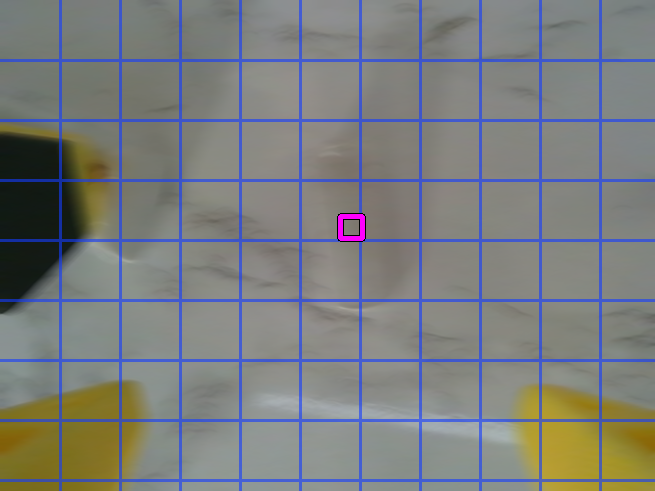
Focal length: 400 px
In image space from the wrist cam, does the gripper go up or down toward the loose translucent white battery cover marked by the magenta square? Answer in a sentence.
Per the wrist feed, pointing the jaws at the loose translucent white battery cover marked by the magenta square needs a move up.
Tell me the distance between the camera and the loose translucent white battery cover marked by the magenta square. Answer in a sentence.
Judging by eye, the loose translucent white battery cover marked by the magenta square is 5.7 in from the camera.
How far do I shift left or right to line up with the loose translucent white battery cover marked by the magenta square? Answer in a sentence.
The lateral move that lines the hand up with the loose translucent white battery cover marked by the magenta square is 0.3 in right.
